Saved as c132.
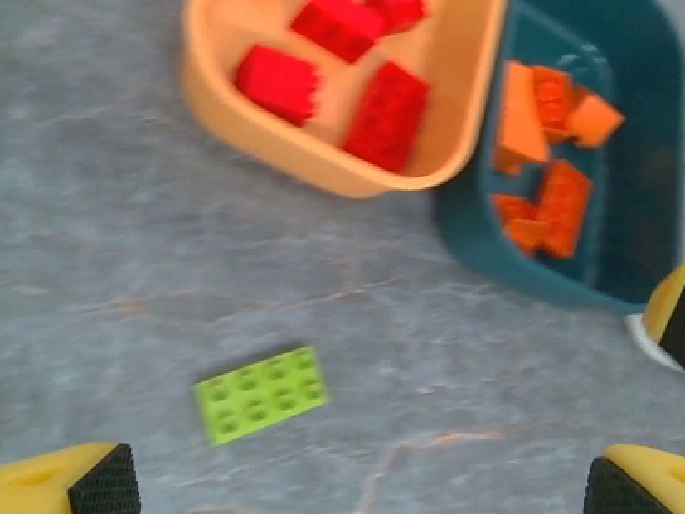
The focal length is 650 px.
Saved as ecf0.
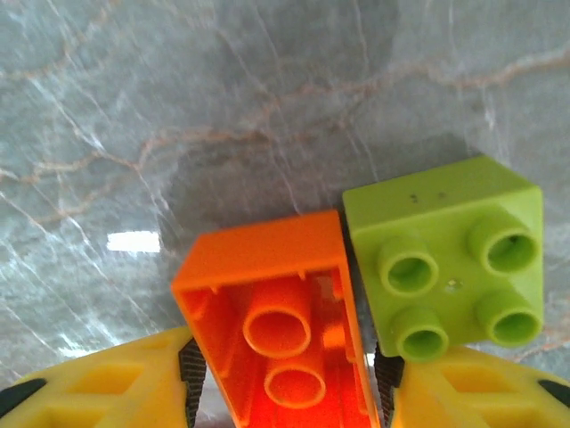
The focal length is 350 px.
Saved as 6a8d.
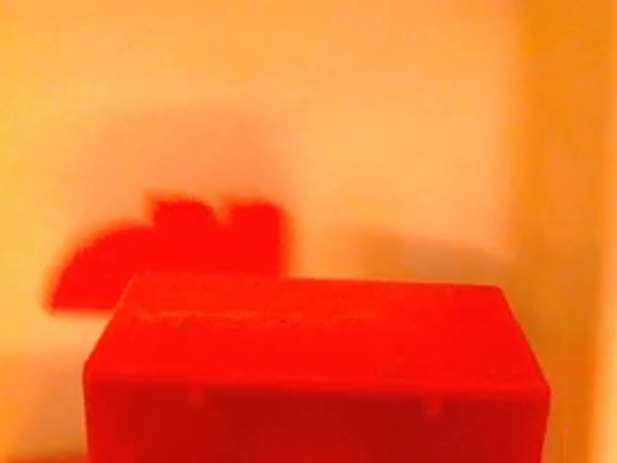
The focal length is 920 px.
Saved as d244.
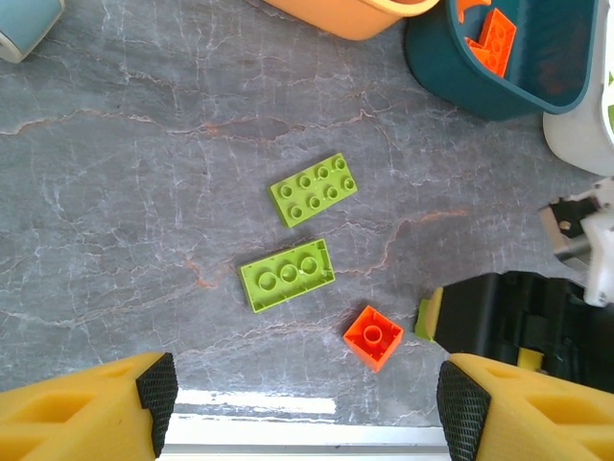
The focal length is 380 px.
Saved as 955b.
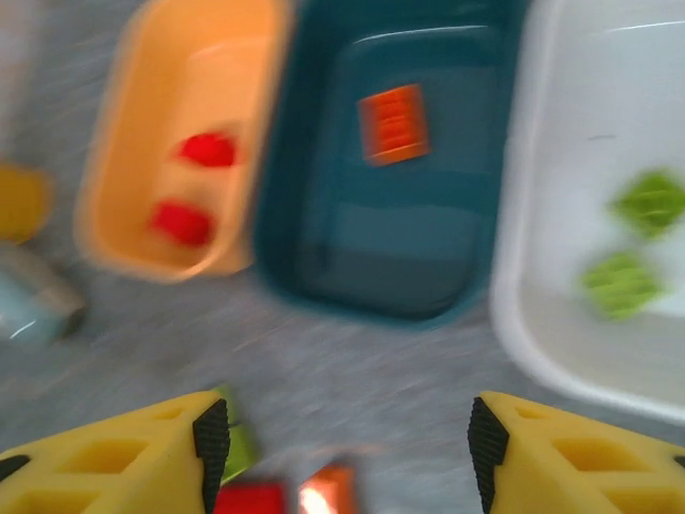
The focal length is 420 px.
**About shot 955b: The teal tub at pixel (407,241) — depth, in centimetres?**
30.6 cm

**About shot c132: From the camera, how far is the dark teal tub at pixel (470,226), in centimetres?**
37.1 cm

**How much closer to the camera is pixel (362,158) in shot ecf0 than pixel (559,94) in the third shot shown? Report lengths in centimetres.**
12.2 cm

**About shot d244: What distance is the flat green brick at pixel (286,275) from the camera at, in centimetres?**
25.9 cm

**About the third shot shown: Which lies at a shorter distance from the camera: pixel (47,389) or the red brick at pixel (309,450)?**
the red brick at pixel (309,450)

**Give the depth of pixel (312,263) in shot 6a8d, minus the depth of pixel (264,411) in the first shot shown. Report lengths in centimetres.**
-12.0 cm

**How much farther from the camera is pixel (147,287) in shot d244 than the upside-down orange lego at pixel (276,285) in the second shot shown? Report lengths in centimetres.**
16.5 cm

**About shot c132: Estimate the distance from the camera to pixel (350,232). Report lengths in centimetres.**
38.5 cm

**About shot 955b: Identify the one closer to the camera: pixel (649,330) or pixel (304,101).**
pixel (649,330)

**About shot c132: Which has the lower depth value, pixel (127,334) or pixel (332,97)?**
pixel (127,334)

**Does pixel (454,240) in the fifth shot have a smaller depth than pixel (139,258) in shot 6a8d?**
no

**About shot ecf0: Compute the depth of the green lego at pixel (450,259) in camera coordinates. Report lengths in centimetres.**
6.2 cm

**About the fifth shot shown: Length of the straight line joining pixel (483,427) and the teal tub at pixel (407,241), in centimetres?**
22.6 cm

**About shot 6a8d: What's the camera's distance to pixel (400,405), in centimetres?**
6.0 cm

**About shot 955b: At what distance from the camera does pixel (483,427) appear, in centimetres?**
8.6 cm

